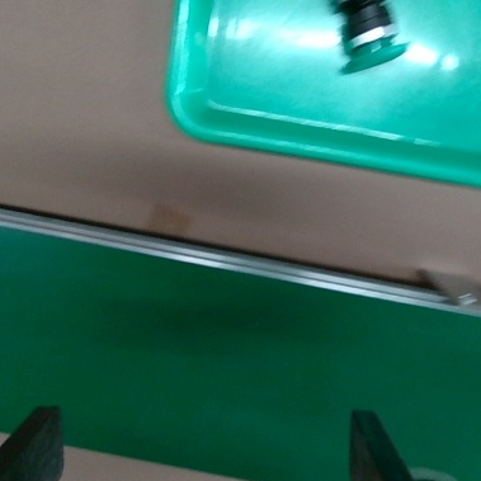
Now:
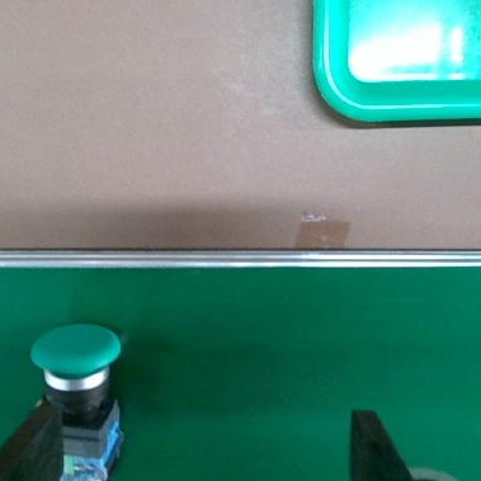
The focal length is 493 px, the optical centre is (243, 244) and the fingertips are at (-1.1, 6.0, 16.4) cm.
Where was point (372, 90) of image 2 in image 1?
[213, 116]
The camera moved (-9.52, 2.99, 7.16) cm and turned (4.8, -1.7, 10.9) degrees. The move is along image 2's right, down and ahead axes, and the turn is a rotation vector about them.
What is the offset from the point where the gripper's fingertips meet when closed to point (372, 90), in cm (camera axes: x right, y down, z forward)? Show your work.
In image 1: (213, 116)
Lens distortion: small
With the camera's turn undone = (213, 116) rotated by (-4.8, 1.7, -10.9) degrees = (209, 166)
Shift in x = 209 − 372 = -163 px
Pixels from centre = 209 − 243 = -34 px
Depth = (focal length × move right − pixels from centre × move ahead) / shift = (493 × (-9.52) − (-34) × 7.16) / (-163) = (-4693.36 − (-243.44)) / (-163) = -4449.92 / (-163) = 27.3 cm
Right of the camera = (x − centre x) × depth / focal length = (372 − 243) × 27.3 / 493 = 7.1 cm
Down from the camera = (y − centre y) × depth / focal length = (90 − 244) × 27.3 / 493 = -8.5 cm
Offset = (right, down, depth) − fingertips = (7.1, -8.5, 27.3) − (-1.1, 6.0, 16.4) = (8.2, -14.5, 10.9) cm
Between the fingers? no
